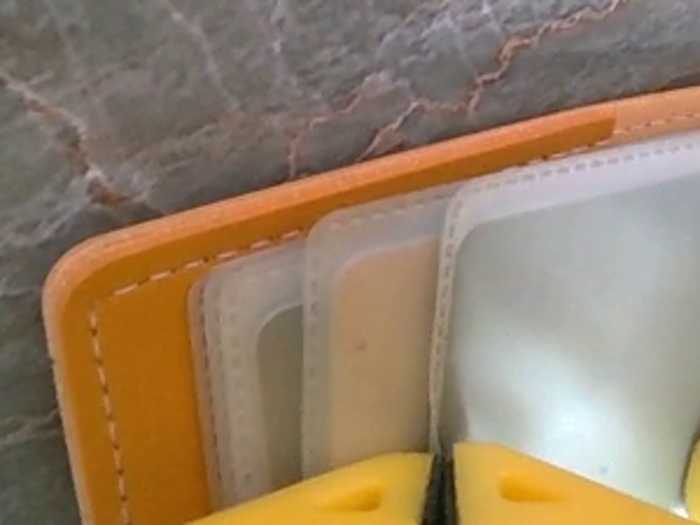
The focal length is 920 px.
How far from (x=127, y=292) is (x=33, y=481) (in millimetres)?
22

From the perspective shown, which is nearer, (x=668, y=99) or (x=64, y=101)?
(x=64, y=101)

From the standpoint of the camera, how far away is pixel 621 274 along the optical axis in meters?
0.098

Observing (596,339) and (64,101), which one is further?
(596,339)

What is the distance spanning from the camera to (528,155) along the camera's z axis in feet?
0.298

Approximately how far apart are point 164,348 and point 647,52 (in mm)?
59

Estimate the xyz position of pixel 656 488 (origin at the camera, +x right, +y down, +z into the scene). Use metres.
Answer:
(0.039, 0.028, 0.117)

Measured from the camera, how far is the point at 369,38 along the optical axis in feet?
0.265

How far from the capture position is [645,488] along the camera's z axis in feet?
0.381

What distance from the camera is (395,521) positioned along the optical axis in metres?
0.076

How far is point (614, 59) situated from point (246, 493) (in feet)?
0.187

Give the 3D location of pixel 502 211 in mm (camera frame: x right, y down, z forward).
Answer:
(15, -5, 87)

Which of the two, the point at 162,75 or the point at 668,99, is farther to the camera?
the point at 668,99

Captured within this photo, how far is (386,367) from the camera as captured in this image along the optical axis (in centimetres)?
8.8

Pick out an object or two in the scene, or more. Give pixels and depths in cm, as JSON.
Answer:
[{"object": "sleeves", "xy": [624, 309], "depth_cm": 10.0}, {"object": "orange cover", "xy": [134, 379], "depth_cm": 7.9}]

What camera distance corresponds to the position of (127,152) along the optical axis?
0.076m

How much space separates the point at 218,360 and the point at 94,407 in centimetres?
1.1

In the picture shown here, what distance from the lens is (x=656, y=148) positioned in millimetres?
94
